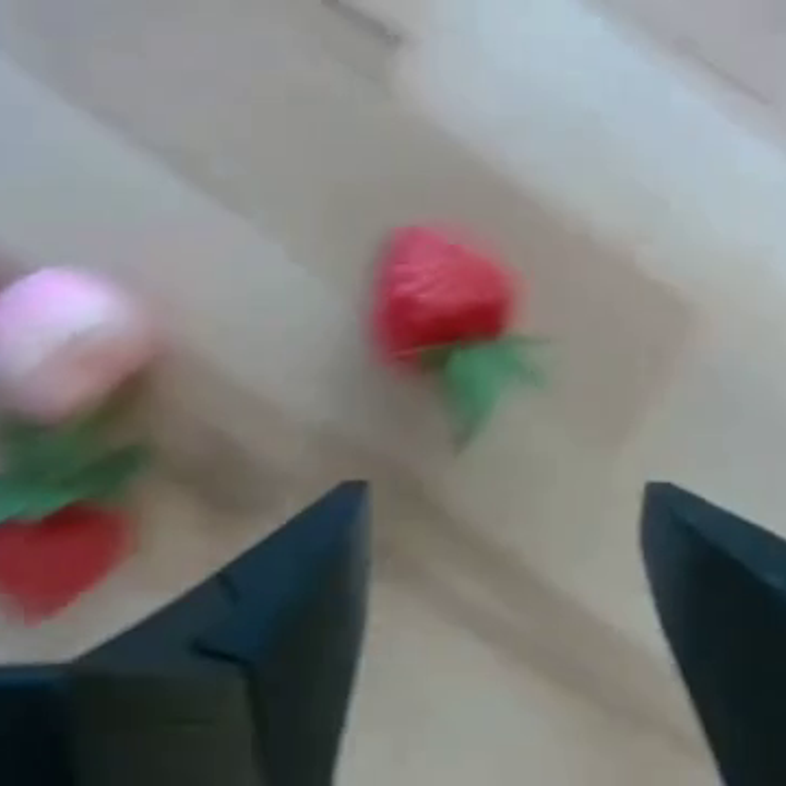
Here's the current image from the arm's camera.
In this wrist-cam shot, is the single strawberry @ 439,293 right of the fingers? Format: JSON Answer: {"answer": false}
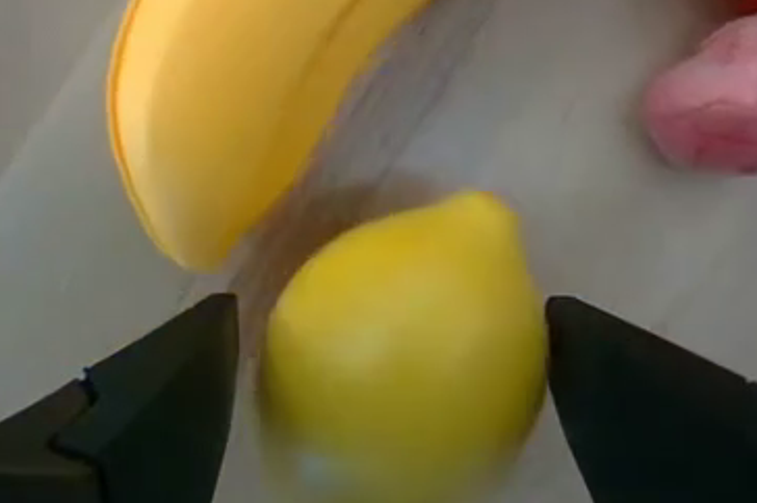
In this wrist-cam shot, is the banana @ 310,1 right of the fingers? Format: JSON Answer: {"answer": false}
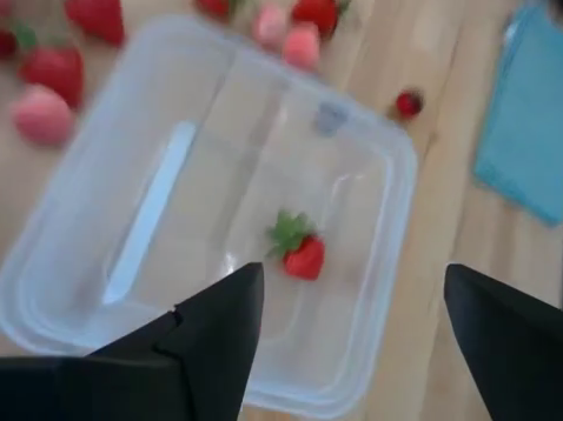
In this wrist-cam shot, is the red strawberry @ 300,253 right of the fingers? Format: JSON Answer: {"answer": false}
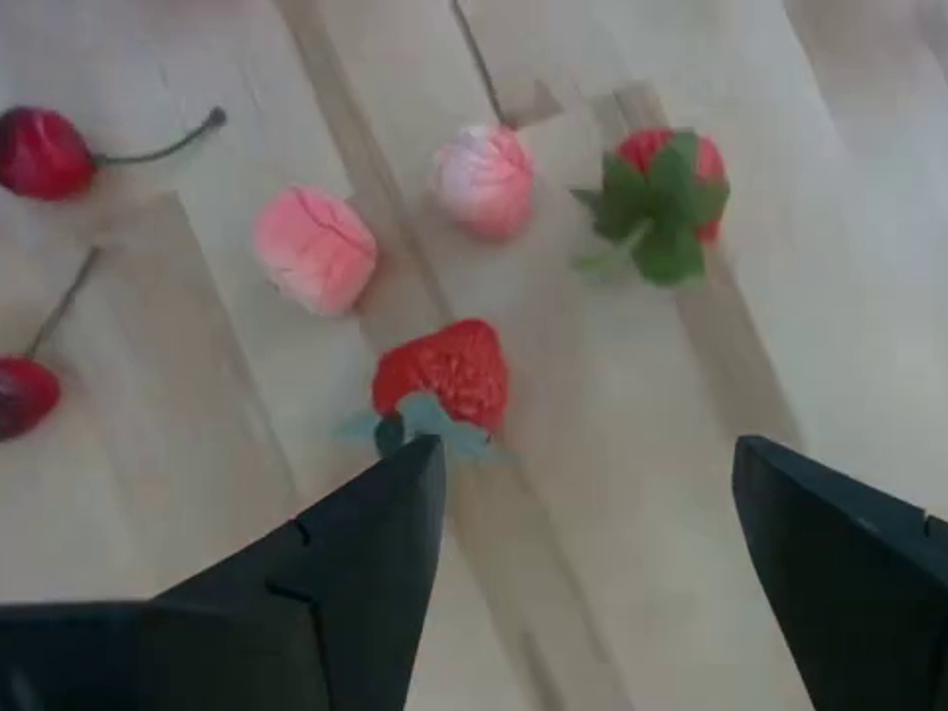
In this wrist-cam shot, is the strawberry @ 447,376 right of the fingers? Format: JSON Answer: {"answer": false}
